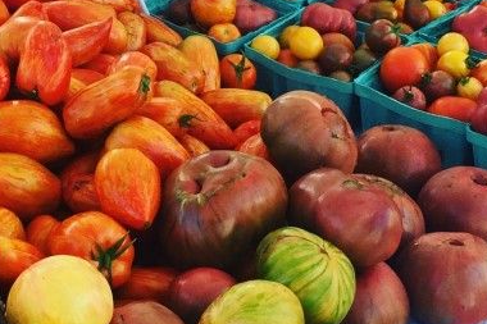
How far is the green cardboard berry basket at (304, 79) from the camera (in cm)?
206.6
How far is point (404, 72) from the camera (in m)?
2.023
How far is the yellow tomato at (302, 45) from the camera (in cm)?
213.1
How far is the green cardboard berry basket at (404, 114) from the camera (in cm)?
193.5
